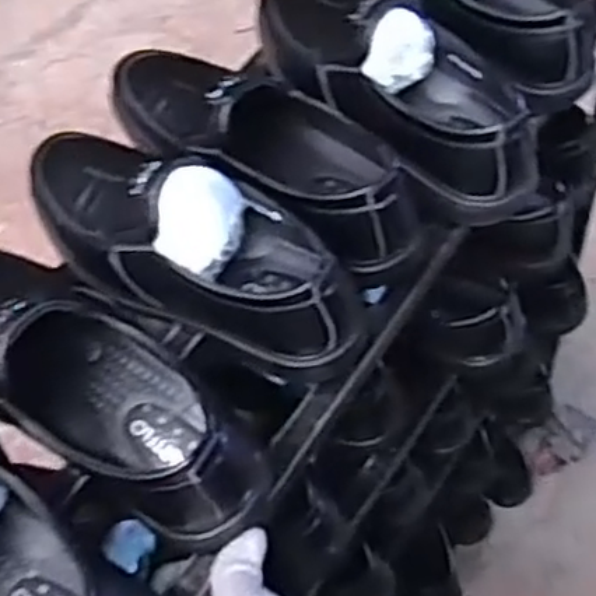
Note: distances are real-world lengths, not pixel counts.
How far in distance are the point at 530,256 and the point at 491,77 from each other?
10.06 inches

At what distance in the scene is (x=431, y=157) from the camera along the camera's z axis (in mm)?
631

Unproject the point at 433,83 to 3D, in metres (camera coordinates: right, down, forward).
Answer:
(0.098, -0.156, 0.676)

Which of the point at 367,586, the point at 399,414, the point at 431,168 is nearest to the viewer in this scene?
the point at 431,168

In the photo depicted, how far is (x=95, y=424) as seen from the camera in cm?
57.8

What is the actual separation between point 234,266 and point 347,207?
85mm

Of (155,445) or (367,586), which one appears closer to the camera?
(155,445)

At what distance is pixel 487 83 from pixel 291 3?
0.528 feet

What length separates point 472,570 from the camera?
5.165 ft

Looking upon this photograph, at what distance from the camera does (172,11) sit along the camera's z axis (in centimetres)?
239.0

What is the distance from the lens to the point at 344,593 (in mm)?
946

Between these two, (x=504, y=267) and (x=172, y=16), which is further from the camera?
(x=172, y=16)

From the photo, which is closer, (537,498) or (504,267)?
(504,267)

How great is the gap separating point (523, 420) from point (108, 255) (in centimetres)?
88.2

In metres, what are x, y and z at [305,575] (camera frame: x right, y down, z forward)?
(0.007, 0.228, 0.778)

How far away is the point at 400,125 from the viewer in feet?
2.073

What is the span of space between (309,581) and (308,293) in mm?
335

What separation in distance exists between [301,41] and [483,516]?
0.986m

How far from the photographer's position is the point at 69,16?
96.14 inches

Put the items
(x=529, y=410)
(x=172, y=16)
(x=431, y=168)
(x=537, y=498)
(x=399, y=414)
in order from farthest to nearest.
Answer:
1. (x=172, y=16)
2. (x=537, y=498)
3. (x=529, y=410)
4. (x=399, y=414)
5. (x=431, y=168)

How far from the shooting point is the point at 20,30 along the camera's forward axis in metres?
2.411

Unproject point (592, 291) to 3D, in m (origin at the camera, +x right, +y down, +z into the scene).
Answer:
(0.652, -0.014, 2.049)

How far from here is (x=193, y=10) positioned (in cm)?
237.3
